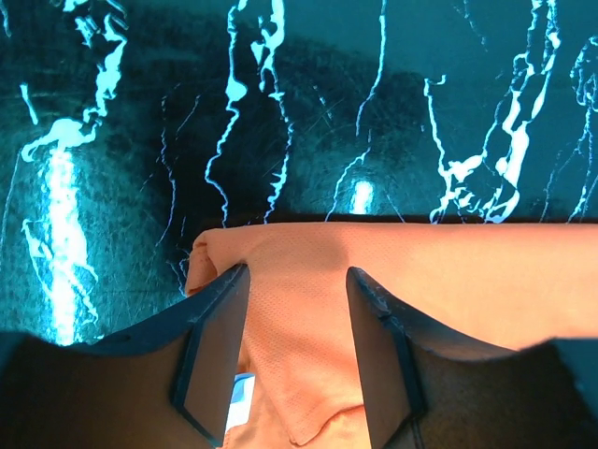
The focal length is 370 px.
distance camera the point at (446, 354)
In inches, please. 2.3 inches
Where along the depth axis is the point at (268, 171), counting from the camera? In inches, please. 5.6 inches
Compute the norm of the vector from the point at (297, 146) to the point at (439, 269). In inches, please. 3.8 inches
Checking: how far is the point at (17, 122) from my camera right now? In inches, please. 4.4 inches
